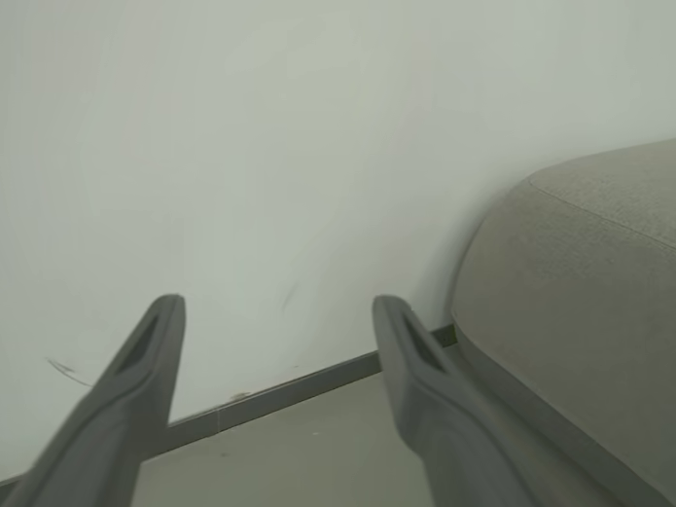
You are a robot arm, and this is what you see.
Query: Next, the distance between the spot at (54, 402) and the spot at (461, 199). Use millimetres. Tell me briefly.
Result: Straight line: 541 mm.
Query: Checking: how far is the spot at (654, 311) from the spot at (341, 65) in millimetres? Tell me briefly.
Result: About 370 mm apart.
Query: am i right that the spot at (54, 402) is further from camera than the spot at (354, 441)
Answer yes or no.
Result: no
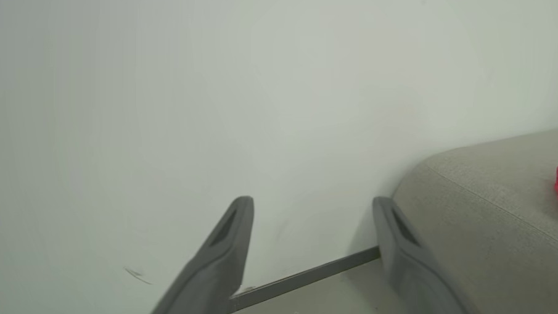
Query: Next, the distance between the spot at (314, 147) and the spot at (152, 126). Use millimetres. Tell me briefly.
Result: Straight line: 261 mm.
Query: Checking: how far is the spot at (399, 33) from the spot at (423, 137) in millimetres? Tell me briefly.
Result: About 243 mm apart.
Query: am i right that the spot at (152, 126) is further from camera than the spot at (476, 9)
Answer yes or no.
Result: no
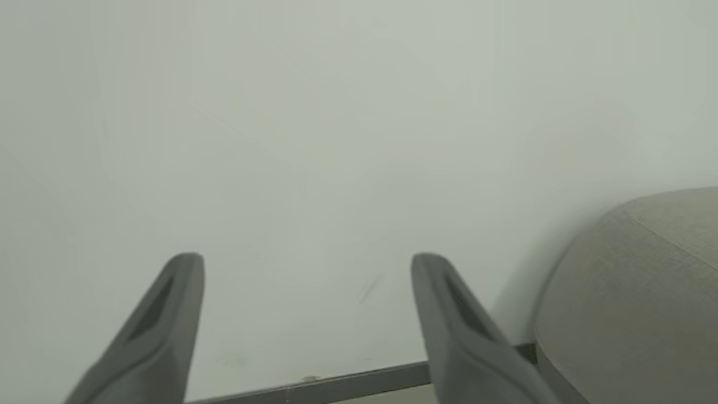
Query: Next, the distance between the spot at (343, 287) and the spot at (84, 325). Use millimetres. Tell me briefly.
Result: Straight line: 298 mm.
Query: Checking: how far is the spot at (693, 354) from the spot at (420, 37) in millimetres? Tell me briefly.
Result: About 412 mm apart.
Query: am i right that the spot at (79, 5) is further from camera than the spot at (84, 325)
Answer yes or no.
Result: no
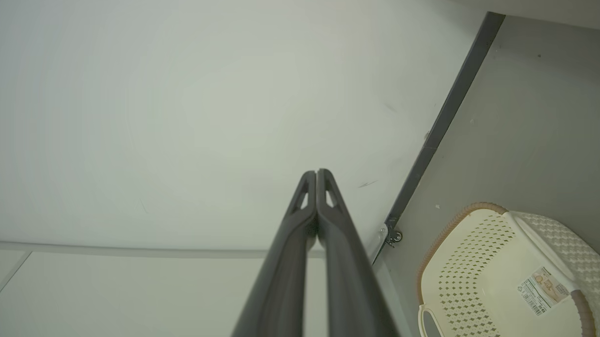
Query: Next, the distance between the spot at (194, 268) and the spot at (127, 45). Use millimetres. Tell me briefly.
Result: Straight line: 673 mm.
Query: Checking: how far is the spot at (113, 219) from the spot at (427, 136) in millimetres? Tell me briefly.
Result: About 953 mm apart.
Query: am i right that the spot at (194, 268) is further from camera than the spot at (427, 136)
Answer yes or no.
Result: yes
